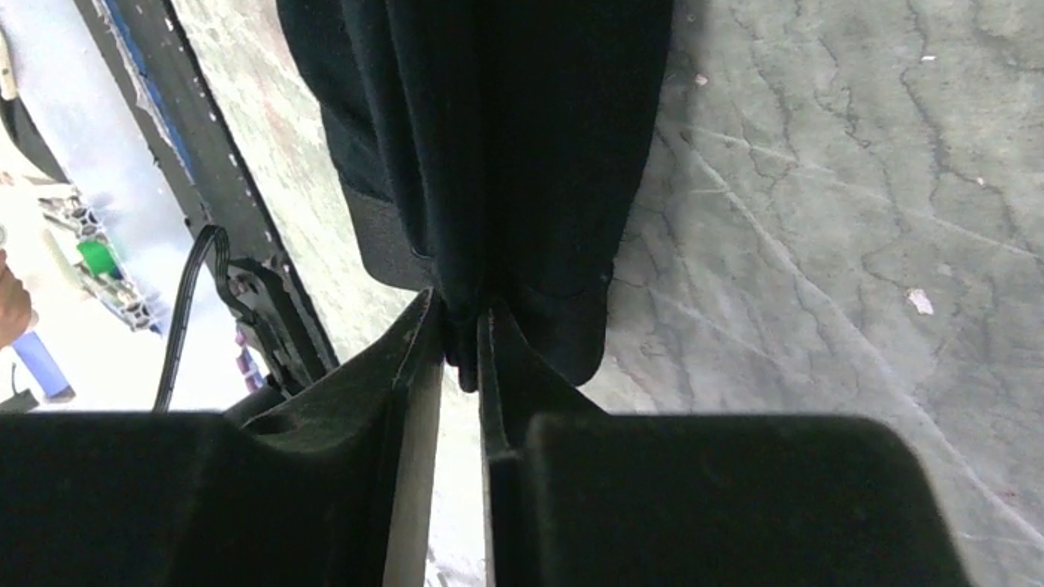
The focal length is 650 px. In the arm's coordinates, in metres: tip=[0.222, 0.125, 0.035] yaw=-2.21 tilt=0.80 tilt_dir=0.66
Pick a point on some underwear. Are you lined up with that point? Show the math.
Underwear: pixel (495, 51)
Where the gripper would land if lowered vertically: (532, 255)
Offset right in the picture ≈ -0.002 m
Offset up in the picture ≈ 0.057 m
Picture right, in the arm's axes = (cos(yaw), sin(yaw)) = (cos(-2.21), sin(-2.21)) = (-0.597, -0.803)
Picture up, in the arm's axes = (-sin(yaw), cos(yaw)) = (0.803, -0.597)
Move = offset right · picture right + offset up · picture up = -0.002 · (-0.597, -0.803) + 0.057 · (0.803, -0.597) = (0.047, -0.032) m
Target = tip + move = (0.222, 0.125) + (0.047, -0.032) = (0.269, 0.093) m
Length of the move = √(0.047² + (-0.032)²) = 0.057 m
Lined up (within 0.02 m)? 0.057 ≥ 0.02, so no
